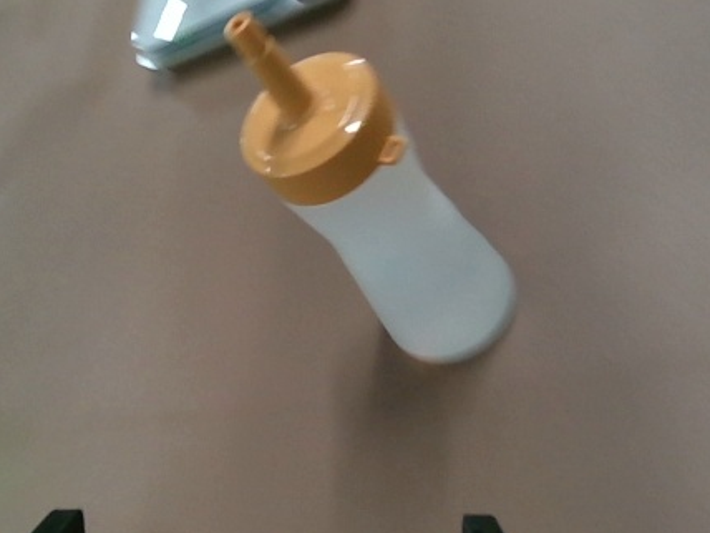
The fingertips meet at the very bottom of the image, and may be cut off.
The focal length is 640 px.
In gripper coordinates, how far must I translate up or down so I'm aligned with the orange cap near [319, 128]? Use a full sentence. The TCP, moving up or down in the end effector's frame to center on the orange cap near [319, 128], needs to go 0.108 m up.
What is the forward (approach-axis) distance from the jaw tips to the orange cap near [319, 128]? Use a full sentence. The along-axis distance from the fingertips to the orange cap near [319, 128] works out to 0.060 m.
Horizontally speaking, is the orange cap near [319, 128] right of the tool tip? yes
